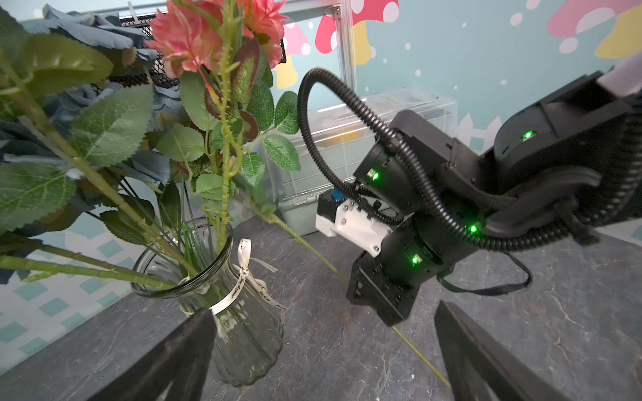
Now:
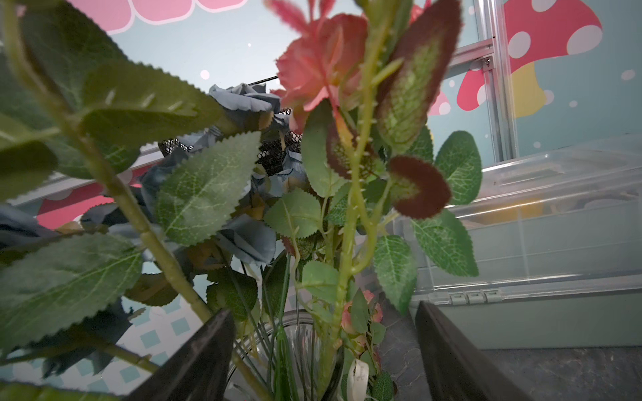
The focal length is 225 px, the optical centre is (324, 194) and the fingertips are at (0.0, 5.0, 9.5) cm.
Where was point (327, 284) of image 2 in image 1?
[216, 188]
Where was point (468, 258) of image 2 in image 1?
[296, 162]
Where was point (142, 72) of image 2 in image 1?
[50, 39]
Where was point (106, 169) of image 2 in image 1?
[38, 114]
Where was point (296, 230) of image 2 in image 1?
[186, 155]
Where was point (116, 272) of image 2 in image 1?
[55, 187]
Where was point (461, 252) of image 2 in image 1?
[292, 159]
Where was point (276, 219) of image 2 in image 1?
[166, 148]
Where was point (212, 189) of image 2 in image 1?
[120, 126]
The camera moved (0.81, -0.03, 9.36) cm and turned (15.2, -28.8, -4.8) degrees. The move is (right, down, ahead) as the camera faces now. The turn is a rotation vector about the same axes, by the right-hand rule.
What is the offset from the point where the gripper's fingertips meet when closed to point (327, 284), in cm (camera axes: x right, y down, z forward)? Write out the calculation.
Same point in image 1: (216, 188)
Lens distortion: small, but non-square pixels can throw off triangulation
Estimated depth ~ 13.1 cm
Right of the camera ~ 0.2 cm
Down from the camera ~ 4.9 cm
From the fingertips = (right, down, depth) - fingertips = (0.2, 4.9, 13.1) - (0.0, 5.0, 9.5) = (0.2, -0.1, 3.6) cm
Is that point where the fingertips would close? no
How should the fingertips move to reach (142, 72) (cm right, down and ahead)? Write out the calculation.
Same point in image 1: (50, 39)
Lens distortion: small
With the camera's turn undone = (50, 39) rotated by (-15.2, 28.8, 4.8) degrees = (253, 136)
Disparity in x = 253 - 142 = 111 px
Pixels from centre = 253 - 324 = -71 px
Depth = (focal length * move right - pixels from centre * move ahead) / disparity = (225 * 0.81 - (-71) * 9.36) / 111 = (182.25 - (-664.56)) / 111 = 846.81 / 111 = 7.6 cm
Right of the camera ~ -6.2 cm
Down from the camera ~ -3.9 cm
From the fingertips = (right, down, depth) - fingertips = (-6.2, -3.9, 7.6) - (0.0, 5.0, 9.5) = (-6.2, -8.9, -1.9) cm
Is that point where the fingertips would close? no
